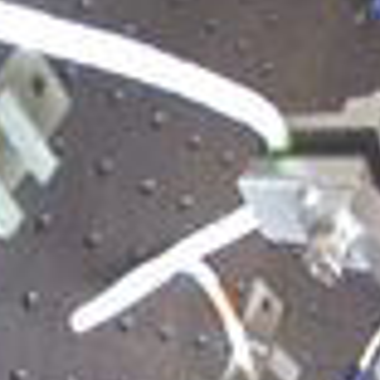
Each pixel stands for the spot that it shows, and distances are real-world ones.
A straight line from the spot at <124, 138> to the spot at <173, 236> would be 46 mm long.
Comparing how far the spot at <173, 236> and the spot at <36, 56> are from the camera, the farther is the spot at <173, 236>.
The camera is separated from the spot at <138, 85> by 237 mm.
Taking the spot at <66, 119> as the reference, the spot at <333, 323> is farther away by 145 mm.
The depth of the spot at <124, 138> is 232 mm.
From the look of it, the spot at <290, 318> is 318 mm from the camera.
